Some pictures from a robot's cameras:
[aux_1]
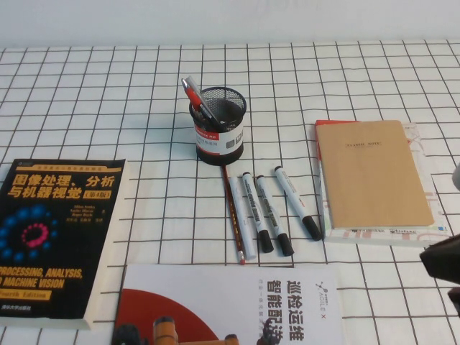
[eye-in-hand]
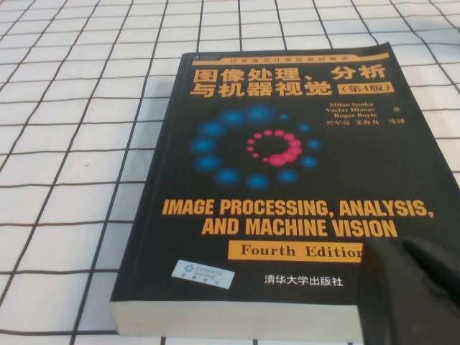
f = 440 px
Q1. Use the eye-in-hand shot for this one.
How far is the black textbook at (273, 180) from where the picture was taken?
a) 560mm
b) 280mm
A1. b

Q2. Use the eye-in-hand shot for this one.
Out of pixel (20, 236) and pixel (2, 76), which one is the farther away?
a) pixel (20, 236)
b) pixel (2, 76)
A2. b

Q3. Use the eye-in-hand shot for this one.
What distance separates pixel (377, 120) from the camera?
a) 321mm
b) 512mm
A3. a

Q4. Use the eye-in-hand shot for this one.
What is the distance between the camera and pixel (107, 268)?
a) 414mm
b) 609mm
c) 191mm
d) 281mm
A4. d

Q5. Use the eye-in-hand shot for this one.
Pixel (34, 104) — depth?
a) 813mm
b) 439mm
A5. b

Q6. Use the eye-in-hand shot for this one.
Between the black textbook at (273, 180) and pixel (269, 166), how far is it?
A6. 14mm

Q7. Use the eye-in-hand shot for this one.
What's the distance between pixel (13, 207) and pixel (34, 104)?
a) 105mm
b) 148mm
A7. b

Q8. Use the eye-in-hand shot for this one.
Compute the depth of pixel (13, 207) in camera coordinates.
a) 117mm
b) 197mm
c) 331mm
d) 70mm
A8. c

